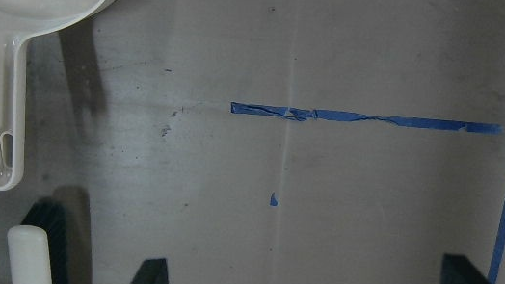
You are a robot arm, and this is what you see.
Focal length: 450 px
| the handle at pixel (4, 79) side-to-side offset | 23.2 centimeters left. |
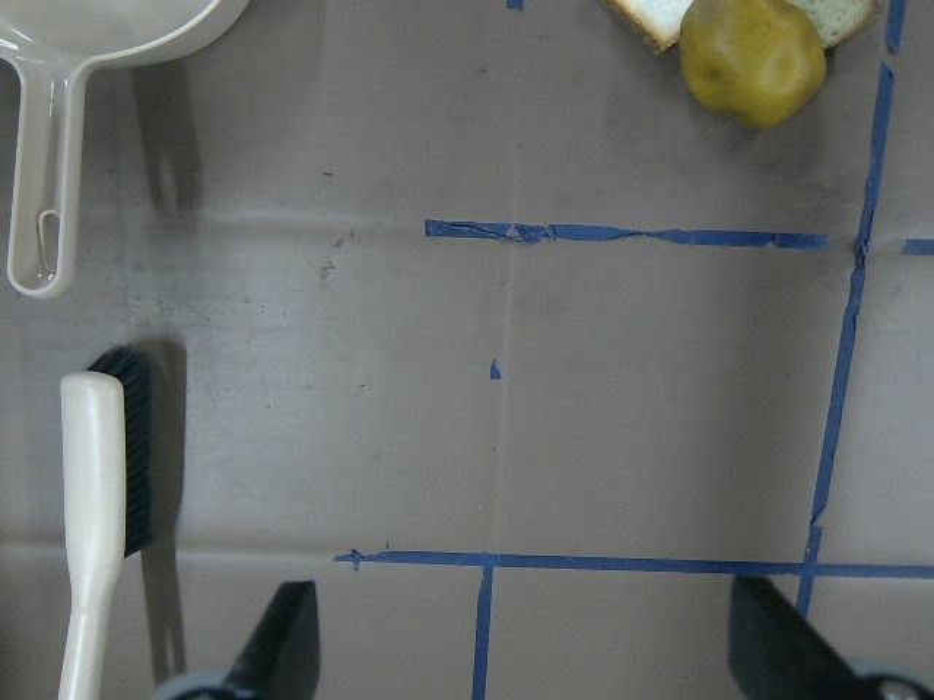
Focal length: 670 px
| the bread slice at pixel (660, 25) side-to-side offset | 10.2 centimeters right. |
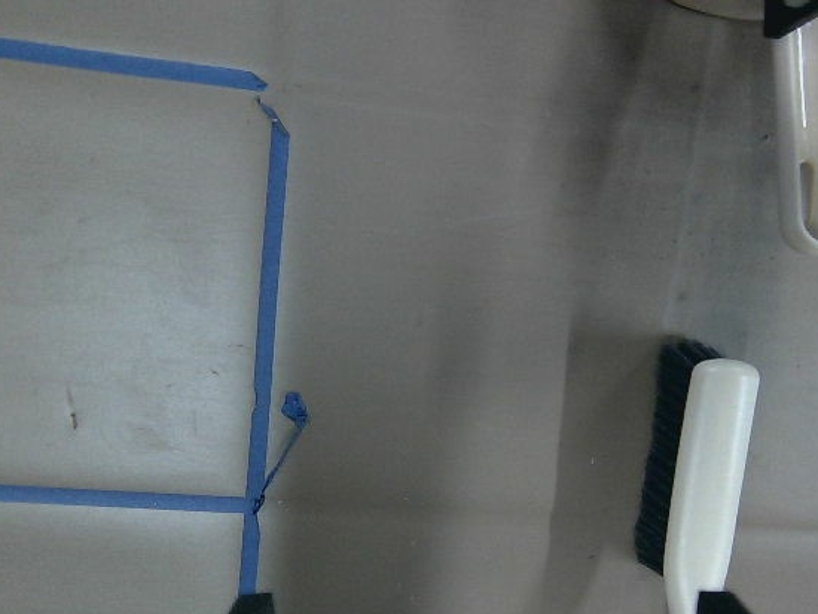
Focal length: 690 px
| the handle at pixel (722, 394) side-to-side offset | 14.2 centimeters right. |
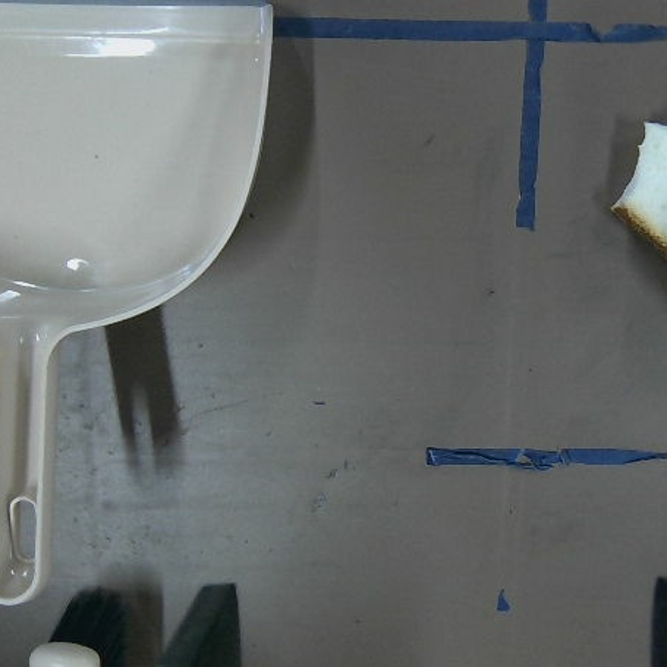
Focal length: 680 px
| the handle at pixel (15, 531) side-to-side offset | 19.2 centimeters left. |
